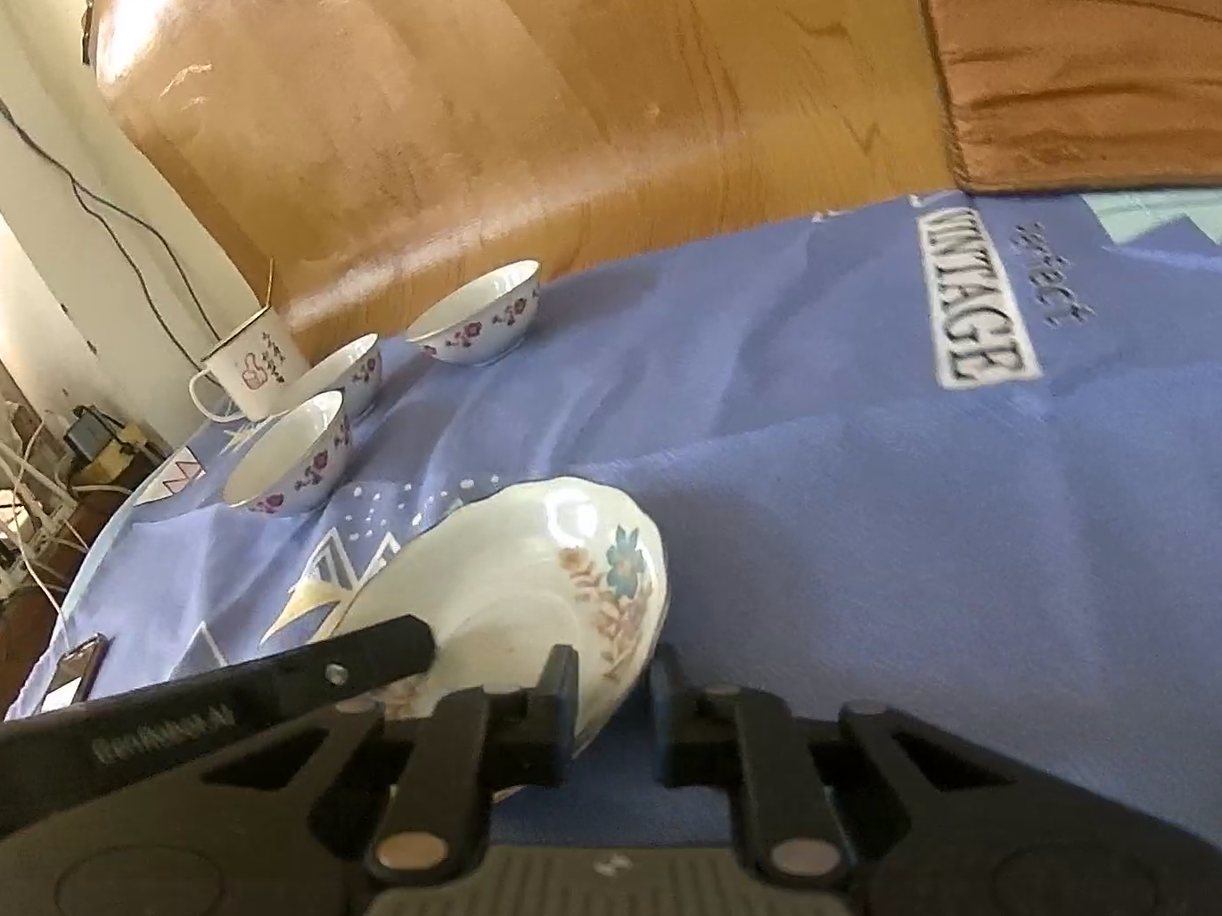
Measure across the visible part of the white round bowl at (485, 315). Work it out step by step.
Physical size ~ 7.7 cm
Opposite edges: (429, 355), (540, 285)
Size in the image = sqrt((540 - 429)**2 + (355 - 285)**2) = 131 px
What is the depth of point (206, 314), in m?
0.727
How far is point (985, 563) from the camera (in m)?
0.145
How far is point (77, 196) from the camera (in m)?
0.565
